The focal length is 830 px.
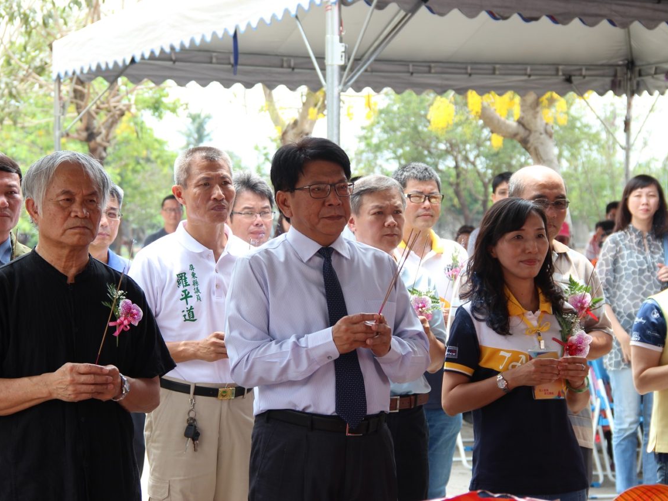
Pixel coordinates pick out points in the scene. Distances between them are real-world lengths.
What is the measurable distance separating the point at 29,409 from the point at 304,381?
87 cm

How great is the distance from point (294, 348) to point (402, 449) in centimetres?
122

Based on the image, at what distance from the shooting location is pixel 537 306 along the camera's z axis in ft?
11.0

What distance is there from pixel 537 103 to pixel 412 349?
9.67 m

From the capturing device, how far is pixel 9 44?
12602mm

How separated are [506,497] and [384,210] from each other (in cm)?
243

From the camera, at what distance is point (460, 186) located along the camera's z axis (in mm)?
34552

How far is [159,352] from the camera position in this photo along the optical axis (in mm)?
2852

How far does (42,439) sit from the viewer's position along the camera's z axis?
98.4 inches

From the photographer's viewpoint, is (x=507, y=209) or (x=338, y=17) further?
(x=338, y=17)

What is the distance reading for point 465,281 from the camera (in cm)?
384

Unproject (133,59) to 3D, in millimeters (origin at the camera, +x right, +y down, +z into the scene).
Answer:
(-1795, -1711, 7409)

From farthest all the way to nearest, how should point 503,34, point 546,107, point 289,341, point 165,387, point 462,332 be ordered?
point 546,107
point 503,34
point 165,387
point 462,332
point 289,341

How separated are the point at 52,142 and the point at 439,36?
1786 centimetres

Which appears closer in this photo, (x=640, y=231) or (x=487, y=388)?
(x=487, y=388)

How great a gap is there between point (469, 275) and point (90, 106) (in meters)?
6.11

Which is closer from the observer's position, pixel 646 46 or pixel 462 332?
pixel 462 332

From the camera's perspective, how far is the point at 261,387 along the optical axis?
2867mm

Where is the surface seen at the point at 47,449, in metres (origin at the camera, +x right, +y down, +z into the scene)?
(-0.87, 0.60, 2.50)

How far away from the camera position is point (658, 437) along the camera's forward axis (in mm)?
3886

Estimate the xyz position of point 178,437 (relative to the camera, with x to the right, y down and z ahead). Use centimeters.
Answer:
(-71, 85, 377)

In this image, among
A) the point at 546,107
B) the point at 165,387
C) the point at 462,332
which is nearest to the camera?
the point at 462,332

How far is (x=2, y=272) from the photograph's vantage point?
2.57 m
